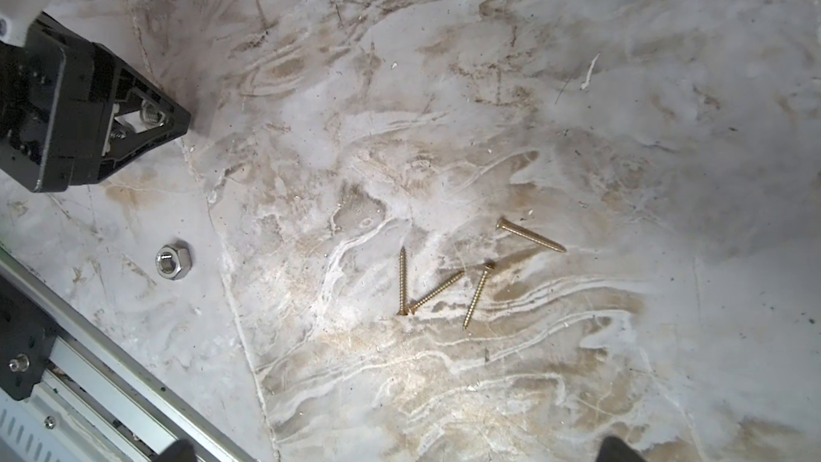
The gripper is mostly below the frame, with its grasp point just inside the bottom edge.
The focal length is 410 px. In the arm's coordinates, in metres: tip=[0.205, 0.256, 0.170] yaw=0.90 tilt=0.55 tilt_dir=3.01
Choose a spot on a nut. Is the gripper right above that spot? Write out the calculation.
Nut: pixel (174, 259)
Spot straight below the gripper: (470, 317)
Offset right in the image ≈ -0.207 m
Offset up in the image ≈ 0.027 m
Image right, in the arm's axes = (cos(yaw), sin(yaw)) = (cos(0.90), sin(0.90)) = (0.622, 0.783)
Image up, in the arm's axes = (-sin(yaw), cos(yaw)) = (-0.783, 0.622)
Move = offset right × image right + offset up × image up = -0.207 × (0.622, 0.783) + 0.027 × (-0.783, 0.622) = (-0.150, -0.145) m
New position = tip + move = (0.205, 0.256) + (-0.150, -0.145) = (0.055, 0.111) m
Length of the move = √((-0.150)² + (-0.145)²) = 0.209 m
Lined up (within 0.02 m)? 0.209 ≥ 0.02, so no
